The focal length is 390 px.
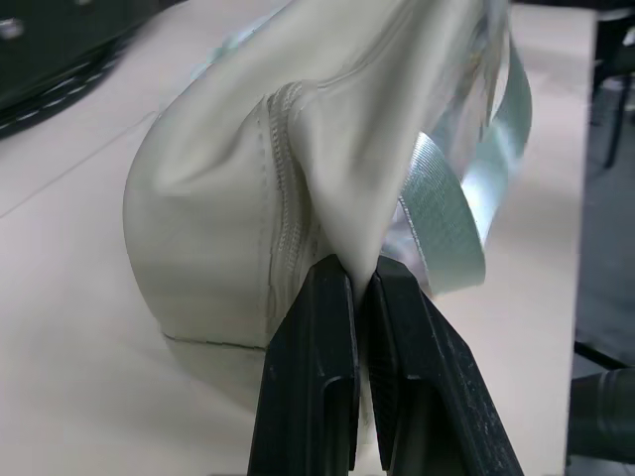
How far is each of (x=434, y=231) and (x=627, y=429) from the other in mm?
425

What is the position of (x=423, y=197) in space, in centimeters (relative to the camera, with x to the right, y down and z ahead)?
(2.8, -1.2, 10.4)

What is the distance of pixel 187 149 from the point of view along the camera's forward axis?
0.368 ft

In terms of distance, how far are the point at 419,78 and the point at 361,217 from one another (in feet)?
0.147

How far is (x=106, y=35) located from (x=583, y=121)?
1.516ft

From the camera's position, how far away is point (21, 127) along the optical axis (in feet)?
1.121

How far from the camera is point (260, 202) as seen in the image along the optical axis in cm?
10.1

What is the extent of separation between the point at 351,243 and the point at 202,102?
7.1 cm

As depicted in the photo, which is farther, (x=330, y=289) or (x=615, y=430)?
(x=615, y=430)

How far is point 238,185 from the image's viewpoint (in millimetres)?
102

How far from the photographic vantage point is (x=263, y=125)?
10.1cm

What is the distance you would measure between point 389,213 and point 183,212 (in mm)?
58

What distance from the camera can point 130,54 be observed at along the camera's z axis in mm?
441

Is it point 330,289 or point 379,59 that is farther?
point 379,59

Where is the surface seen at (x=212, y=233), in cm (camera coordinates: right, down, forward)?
(-2.9, -0.2, 10.8)

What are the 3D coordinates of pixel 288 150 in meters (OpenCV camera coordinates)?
(-0.007, -0.022, 0.096)

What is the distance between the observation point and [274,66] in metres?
0.127

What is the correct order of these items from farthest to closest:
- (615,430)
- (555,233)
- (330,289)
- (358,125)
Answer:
1. (615,430)
2. (555,233)
3. (358,125)
4. (330,289)

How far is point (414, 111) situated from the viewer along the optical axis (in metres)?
0.094

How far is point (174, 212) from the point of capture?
0.109 m

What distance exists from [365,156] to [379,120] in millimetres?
12

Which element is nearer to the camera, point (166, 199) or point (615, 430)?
point (166, 199)

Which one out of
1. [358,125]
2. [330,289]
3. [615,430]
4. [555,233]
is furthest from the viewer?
[615,430]
